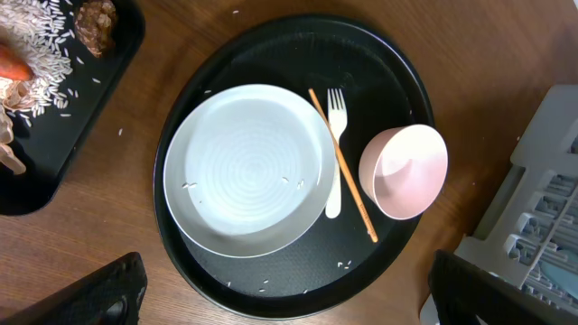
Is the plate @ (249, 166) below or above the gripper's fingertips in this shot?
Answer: above
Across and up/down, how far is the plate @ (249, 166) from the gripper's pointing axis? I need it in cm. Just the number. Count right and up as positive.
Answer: [-4.5, -7.3]
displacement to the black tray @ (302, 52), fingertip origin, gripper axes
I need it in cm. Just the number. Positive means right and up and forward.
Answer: [1.2, 4.0, 26.7]
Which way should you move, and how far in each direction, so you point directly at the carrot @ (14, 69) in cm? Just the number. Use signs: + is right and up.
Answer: [-20.7, 4.0]
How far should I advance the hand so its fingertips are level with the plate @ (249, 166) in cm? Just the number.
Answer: 21.7
